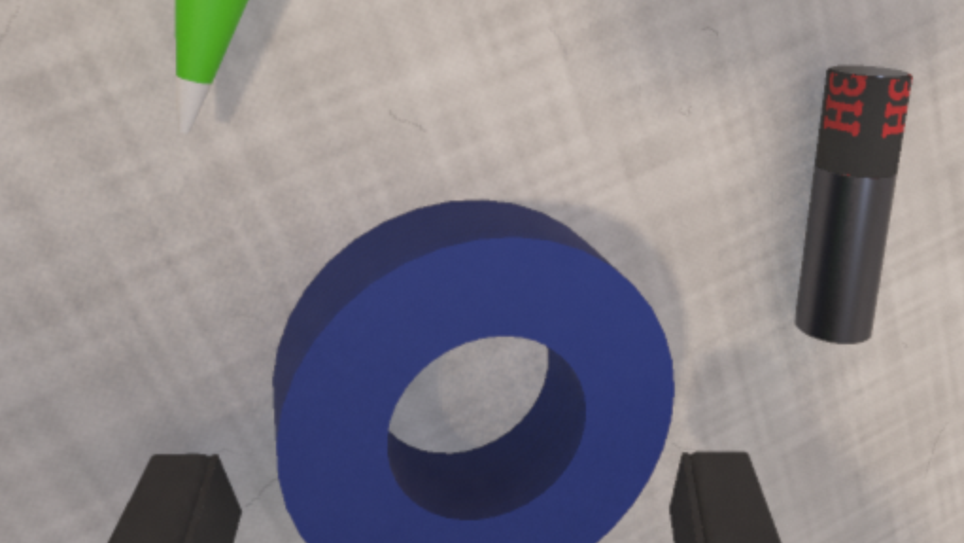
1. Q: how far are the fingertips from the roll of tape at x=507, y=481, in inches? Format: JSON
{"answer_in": 0.6}
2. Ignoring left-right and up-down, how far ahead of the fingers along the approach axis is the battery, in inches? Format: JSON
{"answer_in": 1.6}
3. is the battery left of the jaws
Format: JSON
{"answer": false}
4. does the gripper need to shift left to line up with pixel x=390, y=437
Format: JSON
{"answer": true}
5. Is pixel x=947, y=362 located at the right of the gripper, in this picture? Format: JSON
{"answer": true}
